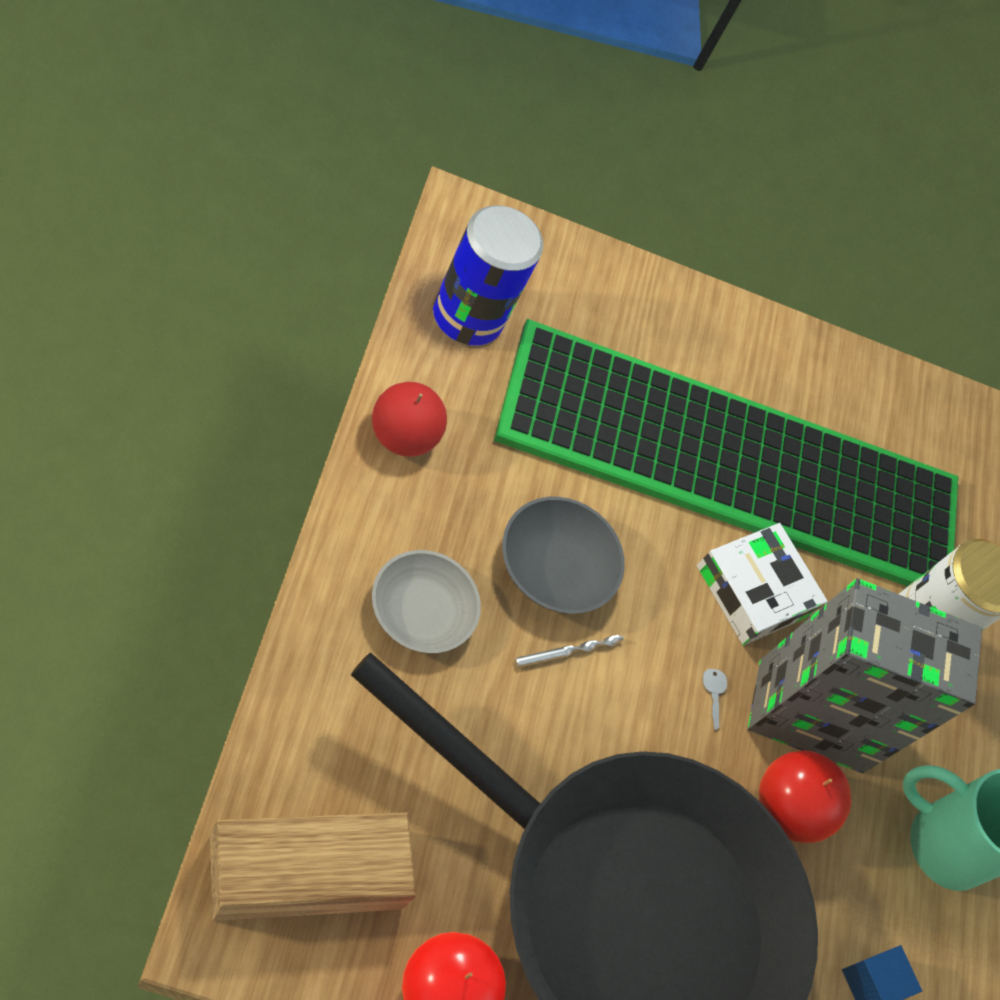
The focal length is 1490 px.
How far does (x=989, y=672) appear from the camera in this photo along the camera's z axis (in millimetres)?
1316

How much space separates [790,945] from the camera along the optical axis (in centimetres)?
111.2

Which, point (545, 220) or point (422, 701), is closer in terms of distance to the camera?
point (422, 701)

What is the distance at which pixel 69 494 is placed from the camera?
6.070 ft

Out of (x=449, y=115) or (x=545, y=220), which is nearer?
(x=545, y=220)

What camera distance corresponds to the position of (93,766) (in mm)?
1704

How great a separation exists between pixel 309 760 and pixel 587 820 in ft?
0.71

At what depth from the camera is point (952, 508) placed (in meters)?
1.37

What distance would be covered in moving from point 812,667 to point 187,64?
1517 millimetres

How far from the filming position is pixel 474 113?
7.694 feet

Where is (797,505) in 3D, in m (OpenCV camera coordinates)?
(0.264, 0.005, 1.318)

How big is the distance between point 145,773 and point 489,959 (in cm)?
81.5

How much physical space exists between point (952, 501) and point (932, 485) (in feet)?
0.08

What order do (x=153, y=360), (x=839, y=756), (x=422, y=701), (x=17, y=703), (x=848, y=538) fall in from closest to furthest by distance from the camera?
(x=422, y=701)
(x=839, y=756)
(x=848, y=538)
(x=17, y=703)
(x=153, y=360)

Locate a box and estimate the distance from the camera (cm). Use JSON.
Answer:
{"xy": [761, 583], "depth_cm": 125.1}

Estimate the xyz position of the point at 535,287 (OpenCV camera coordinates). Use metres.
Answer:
(0.033, -0.196, 1.369)

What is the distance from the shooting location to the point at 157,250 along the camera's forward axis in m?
2.06

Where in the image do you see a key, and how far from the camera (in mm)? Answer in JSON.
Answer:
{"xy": [715, 690], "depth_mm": 1223}

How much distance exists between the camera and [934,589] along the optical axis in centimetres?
122.9
